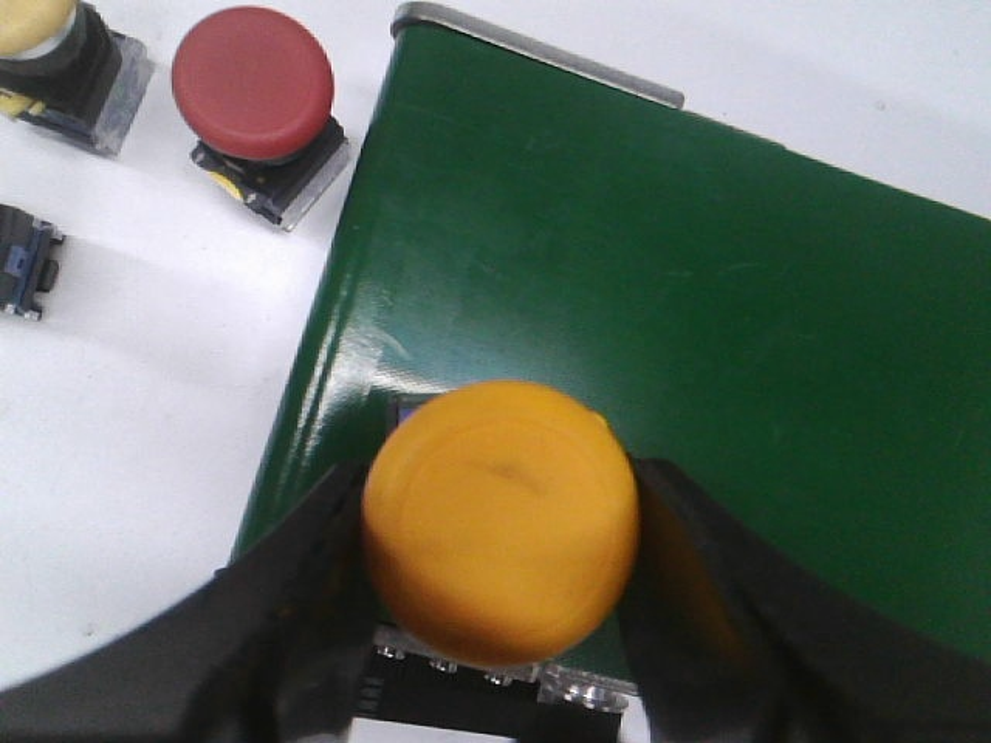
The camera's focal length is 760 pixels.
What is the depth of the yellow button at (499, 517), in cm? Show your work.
Real size: about 3.8 cm
Endpoints: (489, 383), (512, 664)
Size in the image = sqrt((512 - 489)^2 + (664 - 383)^2) = 282 px
Depth = focal length * real size / size in the image = 760 * 3.8 / 282 = 10.2 cm
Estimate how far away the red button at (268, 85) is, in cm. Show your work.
Real size: about 3.8 cm
Endpoints: (174, 70), (331, 96)
Size in the image = sqrt((331 - 174)^2 + (96 - 70)^2) = 159 px
Depth = focal length * real size / size in the image = 760 * 3.8 / 159 = 18.2 cm
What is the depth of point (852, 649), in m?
0.069
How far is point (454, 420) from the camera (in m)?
0.108
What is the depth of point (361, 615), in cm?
11.0
